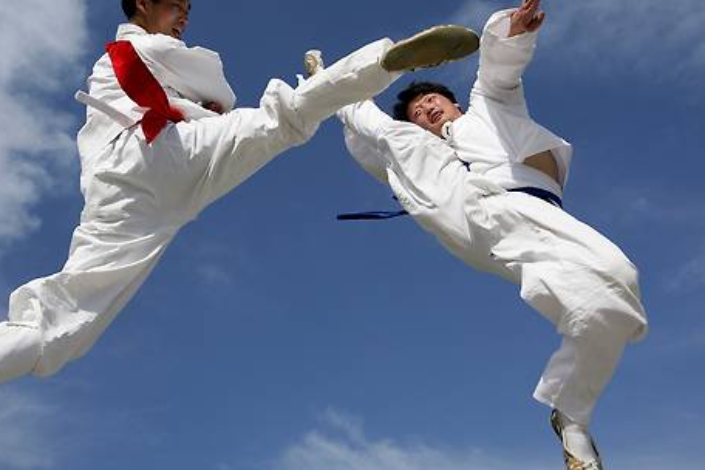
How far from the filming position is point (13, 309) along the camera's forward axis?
4.60 m

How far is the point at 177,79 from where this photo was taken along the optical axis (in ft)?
17.3

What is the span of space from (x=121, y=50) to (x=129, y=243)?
3.60 feet

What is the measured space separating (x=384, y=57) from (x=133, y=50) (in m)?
1.44

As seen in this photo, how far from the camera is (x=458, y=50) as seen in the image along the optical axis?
457cm

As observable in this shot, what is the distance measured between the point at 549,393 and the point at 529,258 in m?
0.67

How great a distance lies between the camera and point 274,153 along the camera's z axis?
194 inches

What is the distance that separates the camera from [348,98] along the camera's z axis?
4.71 m

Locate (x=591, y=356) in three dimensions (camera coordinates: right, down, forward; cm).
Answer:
(115, 58, 460)

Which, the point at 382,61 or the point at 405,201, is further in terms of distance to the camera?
the point at 405,201

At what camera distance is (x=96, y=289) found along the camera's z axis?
15.4 feet

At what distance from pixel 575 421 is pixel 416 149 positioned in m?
1.75

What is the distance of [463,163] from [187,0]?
1981mm

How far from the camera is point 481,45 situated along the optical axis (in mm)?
5542

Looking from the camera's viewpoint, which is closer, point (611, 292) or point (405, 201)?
point (611, 292)

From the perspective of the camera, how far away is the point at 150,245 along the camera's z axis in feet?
15.9

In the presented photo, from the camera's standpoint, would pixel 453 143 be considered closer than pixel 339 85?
No

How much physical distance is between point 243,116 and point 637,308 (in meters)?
2.18

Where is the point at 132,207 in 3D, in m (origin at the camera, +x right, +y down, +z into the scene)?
(-1.14, -0.14, 4.82)

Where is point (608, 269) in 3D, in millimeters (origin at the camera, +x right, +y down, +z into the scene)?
(1221, 165, 4565)

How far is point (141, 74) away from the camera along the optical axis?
195 inches
